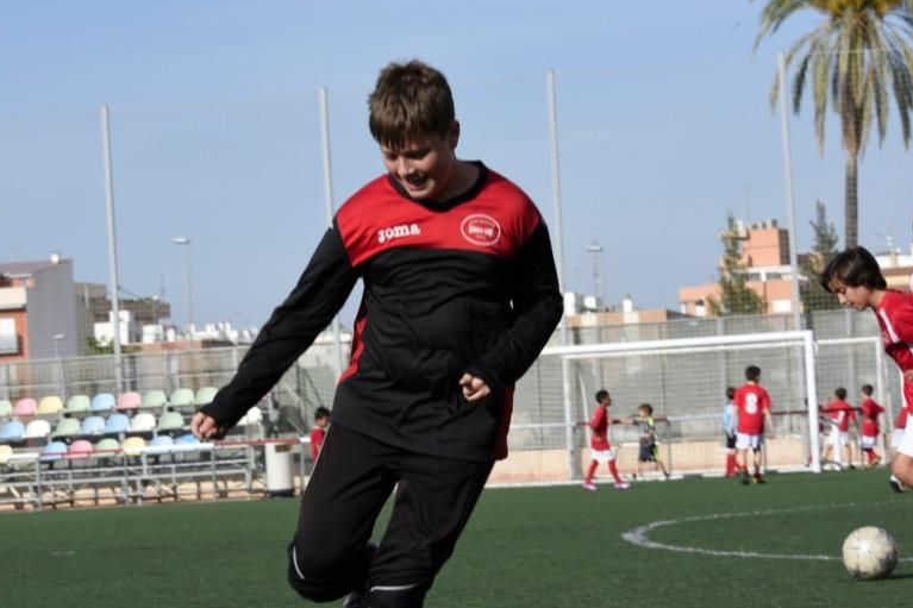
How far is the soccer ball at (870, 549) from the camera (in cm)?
950.8
